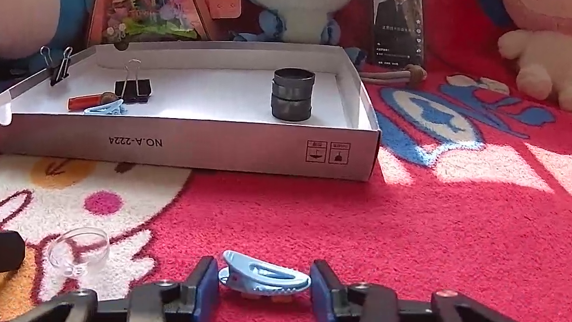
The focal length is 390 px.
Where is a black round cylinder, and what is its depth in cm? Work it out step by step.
Pixel: (292, 91)
Opposite edges: (271, 92), (311, 96)
Apparent size = sqrt((311 - 271)^2 + (96 - 92)^2) = 40 px
Real size: about 3.2 cm
Depth = focal length * real size / apparent size = 390 * 3.2 / 40 = 31.2 cm
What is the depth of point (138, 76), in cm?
40.6
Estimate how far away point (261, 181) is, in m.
0.23
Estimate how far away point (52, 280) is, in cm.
15.7
